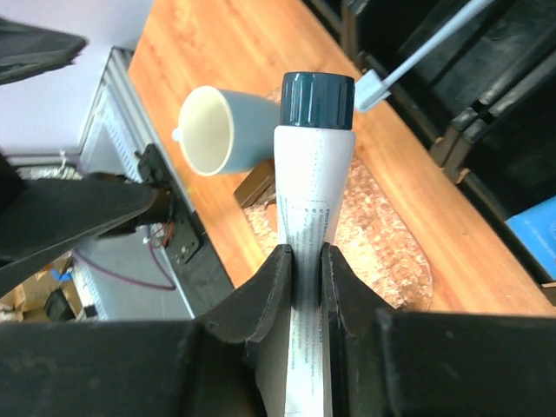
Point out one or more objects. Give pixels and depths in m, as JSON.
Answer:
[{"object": "white toothpaste tube", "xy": [314, 174], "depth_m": 0.128}]

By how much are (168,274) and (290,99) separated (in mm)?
573

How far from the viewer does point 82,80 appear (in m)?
0.721

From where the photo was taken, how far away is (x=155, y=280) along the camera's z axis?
2.259 feet

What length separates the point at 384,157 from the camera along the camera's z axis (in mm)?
344

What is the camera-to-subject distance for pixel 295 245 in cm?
13.4

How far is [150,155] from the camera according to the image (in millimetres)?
625

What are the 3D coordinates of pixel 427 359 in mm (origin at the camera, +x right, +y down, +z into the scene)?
(13, 13, 31)

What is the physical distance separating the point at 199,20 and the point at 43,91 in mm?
376

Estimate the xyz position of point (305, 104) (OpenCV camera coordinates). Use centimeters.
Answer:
(1.0, -3.5, 12.6)

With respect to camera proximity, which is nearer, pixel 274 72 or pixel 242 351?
pixel 242 351

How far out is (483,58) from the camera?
27.1 cm

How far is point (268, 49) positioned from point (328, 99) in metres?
0.337

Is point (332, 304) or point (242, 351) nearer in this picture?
point (242, 351)

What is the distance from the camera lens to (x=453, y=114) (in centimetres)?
29.1

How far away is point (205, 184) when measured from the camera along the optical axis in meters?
0.549

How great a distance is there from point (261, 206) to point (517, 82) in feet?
0.770

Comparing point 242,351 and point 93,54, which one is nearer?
point 242,351
